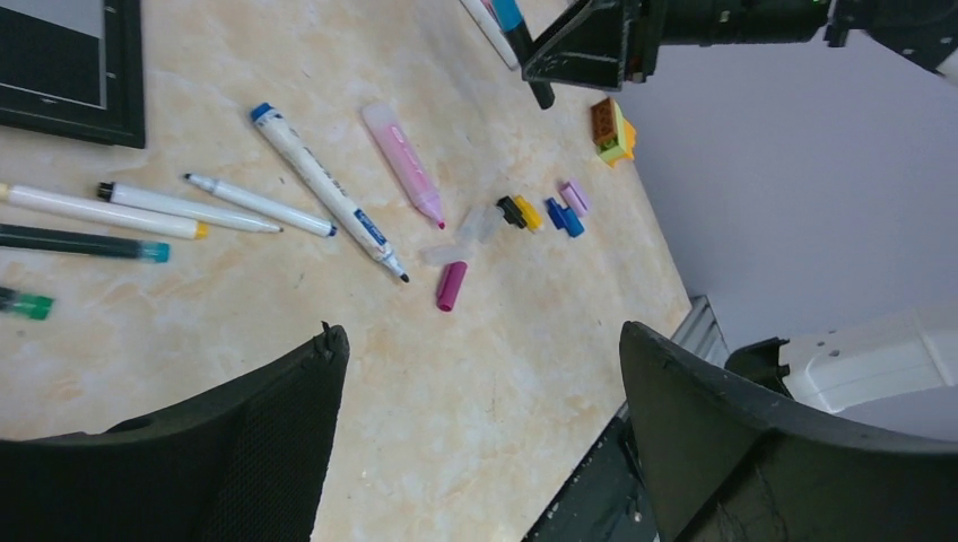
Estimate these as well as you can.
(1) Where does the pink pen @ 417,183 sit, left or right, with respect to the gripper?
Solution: left
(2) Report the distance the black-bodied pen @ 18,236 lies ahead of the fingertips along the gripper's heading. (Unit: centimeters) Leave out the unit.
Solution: 5.2
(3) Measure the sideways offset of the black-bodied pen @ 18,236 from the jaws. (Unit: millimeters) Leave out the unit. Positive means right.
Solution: -185
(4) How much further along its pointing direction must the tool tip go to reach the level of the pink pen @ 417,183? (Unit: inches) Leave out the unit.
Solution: 7.8
